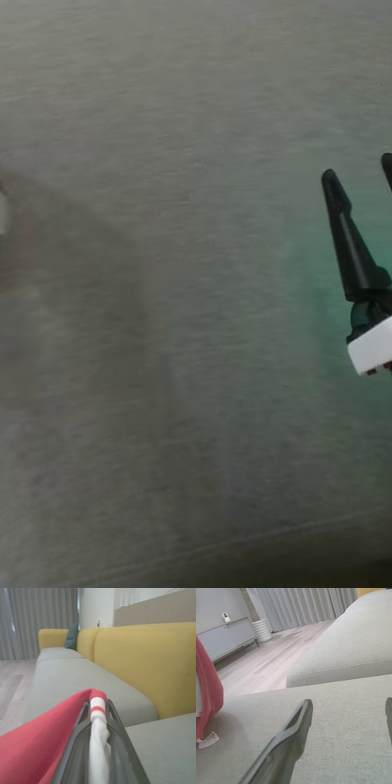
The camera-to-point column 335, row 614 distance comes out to 140.4 inches.
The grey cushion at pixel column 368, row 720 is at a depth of 9.1 inches.
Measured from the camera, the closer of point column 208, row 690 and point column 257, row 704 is point column 208, row 690.
